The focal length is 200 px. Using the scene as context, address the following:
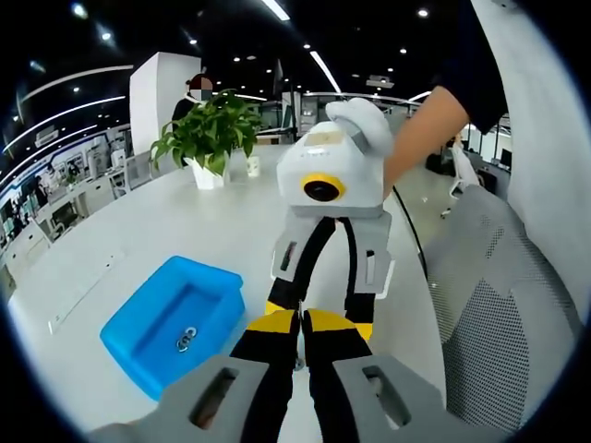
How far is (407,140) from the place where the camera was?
18.9cm

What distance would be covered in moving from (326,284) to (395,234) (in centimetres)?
19.7

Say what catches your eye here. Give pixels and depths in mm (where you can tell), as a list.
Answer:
- grey mesh chair (499, 315)
- potted plant (208, 134): 459 mm

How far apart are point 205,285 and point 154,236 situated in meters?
0.255

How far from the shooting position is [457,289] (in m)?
0.202

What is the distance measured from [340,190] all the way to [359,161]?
0.022 metres

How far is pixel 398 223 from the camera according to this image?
1.318ft

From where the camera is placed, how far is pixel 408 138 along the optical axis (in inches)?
7.42

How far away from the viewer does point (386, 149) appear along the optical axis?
0.114 m

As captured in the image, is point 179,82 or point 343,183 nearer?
point 343,183

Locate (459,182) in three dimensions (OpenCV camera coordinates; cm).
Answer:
(180.8, -45.6, 162.6)

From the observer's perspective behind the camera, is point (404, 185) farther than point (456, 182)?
Yes

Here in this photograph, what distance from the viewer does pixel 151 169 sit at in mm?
1947

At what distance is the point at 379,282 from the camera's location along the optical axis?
0.426 feet

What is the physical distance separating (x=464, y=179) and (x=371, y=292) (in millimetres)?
2322

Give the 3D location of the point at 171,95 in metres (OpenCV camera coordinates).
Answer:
(-2.059, -2.045, 2.131)

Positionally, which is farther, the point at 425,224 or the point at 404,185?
the point at 404,185

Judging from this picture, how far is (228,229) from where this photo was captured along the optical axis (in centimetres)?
39.6
